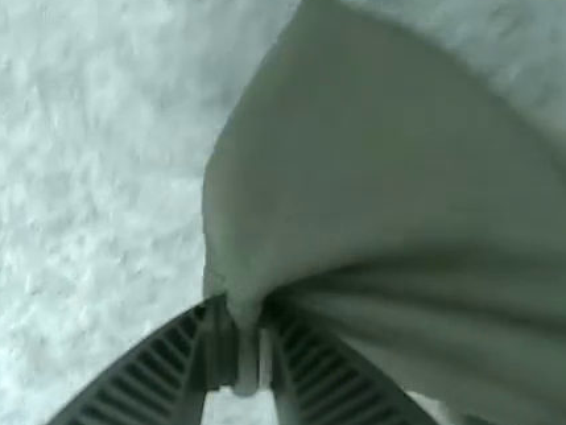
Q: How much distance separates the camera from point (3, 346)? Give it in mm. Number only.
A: 185
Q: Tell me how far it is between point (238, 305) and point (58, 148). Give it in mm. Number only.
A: 78
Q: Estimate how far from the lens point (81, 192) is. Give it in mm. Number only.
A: 172
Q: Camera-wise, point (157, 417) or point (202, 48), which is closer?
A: point (157, 417)
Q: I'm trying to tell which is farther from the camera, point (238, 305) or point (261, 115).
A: point (261, 115)
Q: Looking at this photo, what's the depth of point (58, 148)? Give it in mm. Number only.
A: 169
